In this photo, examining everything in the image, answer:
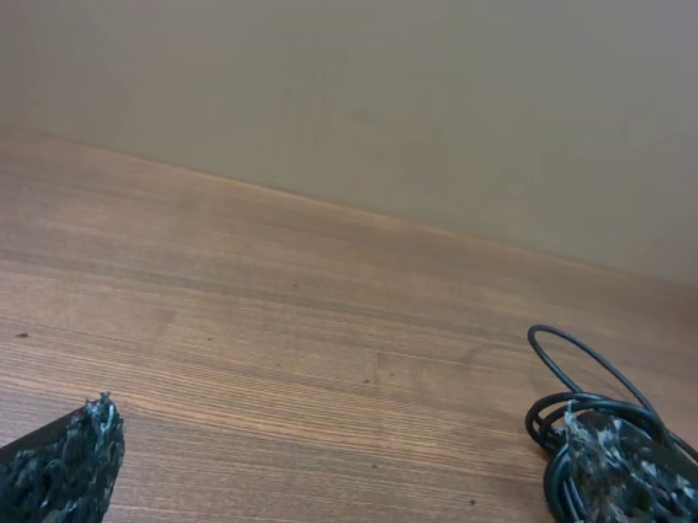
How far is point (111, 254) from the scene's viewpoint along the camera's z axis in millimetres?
407

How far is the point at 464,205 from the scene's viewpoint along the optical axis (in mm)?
631

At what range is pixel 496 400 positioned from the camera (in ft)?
1.233

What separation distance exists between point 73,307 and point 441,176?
0.441 m

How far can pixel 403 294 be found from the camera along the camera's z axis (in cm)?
47.7

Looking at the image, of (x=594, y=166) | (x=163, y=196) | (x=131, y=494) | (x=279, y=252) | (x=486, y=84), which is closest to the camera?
(x=131, y=494)

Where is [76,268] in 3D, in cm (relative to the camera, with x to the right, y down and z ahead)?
(-22.0, 0.5, 38.1)

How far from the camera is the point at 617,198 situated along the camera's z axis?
2.060ft

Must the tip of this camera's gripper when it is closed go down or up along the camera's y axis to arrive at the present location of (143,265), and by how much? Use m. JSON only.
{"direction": "up", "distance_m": 0.031}

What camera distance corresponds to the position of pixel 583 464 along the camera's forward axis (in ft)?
0.300

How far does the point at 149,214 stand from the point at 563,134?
0.496m

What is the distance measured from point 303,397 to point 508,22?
0.460m

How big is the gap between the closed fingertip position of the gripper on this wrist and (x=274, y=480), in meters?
0.201

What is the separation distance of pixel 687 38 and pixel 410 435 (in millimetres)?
550

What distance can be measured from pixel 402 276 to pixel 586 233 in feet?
1.046

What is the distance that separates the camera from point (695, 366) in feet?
1.650

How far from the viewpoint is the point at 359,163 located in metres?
0.601

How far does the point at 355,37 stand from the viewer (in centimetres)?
52.9

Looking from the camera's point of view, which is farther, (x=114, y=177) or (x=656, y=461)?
(x=114, y=177)

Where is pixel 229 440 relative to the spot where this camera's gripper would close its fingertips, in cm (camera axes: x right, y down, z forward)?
(-7.2, 7.4, 18.8)

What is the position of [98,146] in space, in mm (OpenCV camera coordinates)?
(-311, -144, 587)

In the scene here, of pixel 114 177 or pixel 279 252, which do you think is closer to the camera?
pixel 279 252

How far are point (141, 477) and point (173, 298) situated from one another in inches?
6.23

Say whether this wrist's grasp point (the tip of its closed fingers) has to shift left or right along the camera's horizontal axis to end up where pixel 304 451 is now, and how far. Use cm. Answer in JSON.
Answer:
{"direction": "left", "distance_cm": 2.7}

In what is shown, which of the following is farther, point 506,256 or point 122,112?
point 506,256

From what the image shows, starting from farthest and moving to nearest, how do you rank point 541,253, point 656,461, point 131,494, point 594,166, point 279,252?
point 541,253
point 594,166
point 279,252
point 131,494
point 656,461

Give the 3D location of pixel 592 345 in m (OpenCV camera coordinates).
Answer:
(0.254, 0.087, 0.485)
